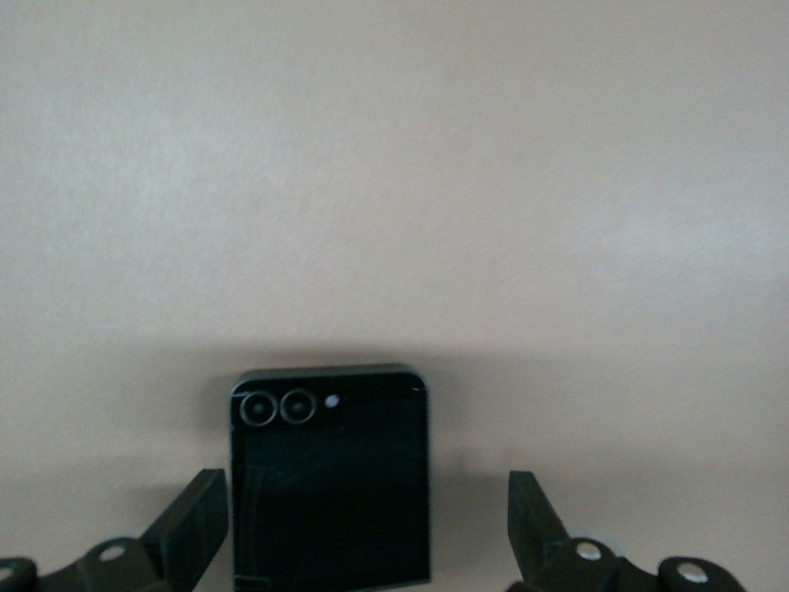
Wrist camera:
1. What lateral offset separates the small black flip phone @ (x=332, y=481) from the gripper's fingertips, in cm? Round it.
Left by 1 cm
